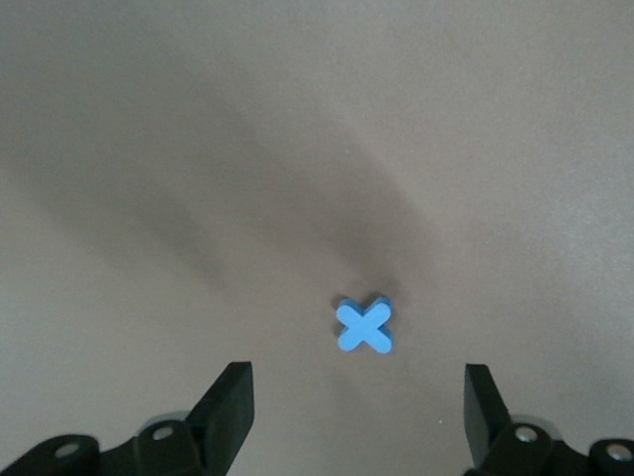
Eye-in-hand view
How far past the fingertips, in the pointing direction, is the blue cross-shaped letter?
about 4.4 cm
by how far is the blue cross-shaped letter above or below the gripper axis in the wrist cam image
up by 1.4 cm
